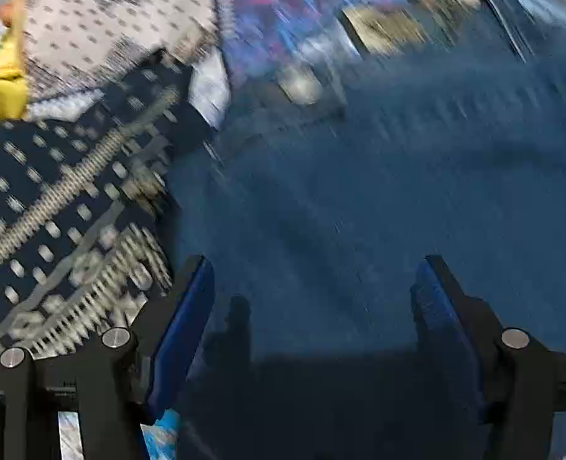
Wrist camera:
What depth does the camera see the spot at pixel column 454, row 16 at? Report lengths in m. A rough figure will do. Approx. 0.25 m
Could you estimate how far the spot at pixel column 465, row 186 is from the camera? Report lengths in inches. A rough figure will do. Approx. 7 in
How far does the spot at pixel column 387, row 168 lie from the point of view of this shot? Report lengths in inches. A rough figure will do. Approx. 7 in
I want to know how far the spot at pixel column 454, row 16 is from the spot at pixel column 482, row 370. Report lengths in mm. Approx. 286 mm
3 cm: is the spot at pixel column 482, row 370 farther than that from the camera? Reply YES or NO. YES
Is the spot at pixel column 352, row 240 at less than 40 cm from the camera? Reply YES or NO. YES
